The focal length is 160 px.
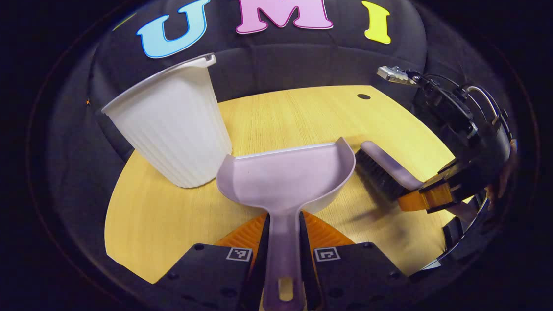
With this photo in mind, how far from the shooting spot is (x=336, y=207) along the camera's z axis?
160 millimetres

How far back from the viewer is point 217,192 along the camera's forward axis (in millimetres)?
197

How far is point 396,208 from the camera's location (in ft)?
0.460

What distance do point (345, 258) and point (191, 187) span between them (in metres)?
0.220

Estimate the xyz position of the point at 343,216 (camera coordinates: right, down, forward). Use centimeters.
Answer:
(7.5, 7.8, 15.2)

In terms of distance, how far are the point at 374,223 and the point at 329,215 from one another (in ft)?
0.188

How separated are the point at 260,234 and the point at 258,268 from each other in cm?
3.4

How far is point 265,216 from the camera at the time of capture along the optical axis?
0.412 feet

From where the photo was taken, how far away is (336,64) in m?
0.328

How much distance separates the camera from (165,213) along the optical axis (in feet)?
0.586

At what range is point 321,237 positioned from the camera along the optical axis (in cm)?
8.9

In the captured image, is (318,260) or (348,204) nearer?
(318,260)

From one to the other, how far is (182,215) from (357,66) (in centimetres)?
54.3

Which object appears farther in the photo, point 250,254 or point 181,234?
point 181,234

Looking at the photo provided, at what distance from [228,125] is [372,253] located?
31.8 cm

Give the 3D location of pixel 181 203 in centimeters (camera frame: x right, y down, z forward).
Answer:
(-14.0, 8.0, 18.9)

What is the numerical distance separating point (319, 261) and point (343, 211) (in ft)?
0.366

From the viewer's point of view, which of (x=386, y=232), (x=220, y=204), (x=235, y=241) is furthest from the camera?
(x=220, y=204)

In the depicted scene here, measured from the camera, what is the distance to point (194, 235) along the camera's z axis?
0.154 meters

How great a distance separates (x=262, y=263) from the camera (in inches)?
2.82

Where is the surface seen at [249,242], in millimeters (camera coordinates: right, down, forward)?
(-18, 64, 87)

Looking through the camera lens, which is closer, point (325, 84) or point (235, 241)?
point (235, 241)

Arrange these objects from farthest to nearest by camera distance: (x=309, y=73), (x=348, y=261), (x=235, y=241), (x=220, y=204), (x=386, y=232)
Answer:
(x=309, y=73) > (x=220, y=204) > (x=386, y=232) > (x=235, y=241) > (x=348, y=261)
